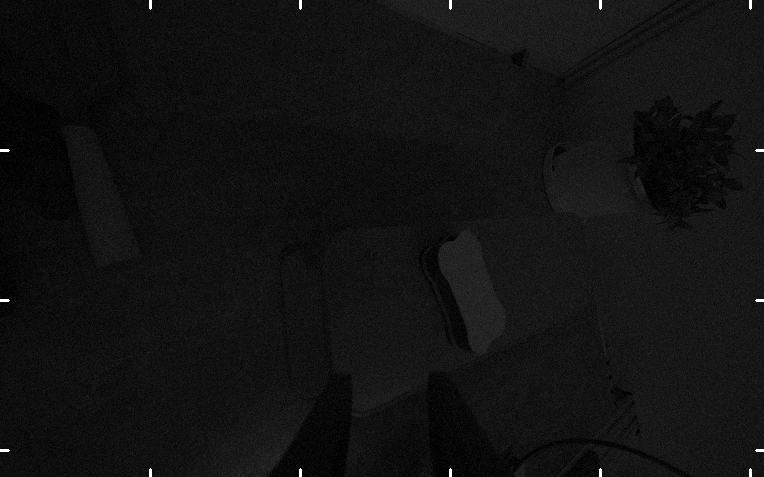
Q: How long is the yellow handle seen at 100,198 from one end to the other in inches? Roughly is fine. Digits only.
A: 4
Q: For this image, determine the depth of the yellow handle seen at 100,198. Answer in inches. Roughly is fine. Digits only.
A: 8
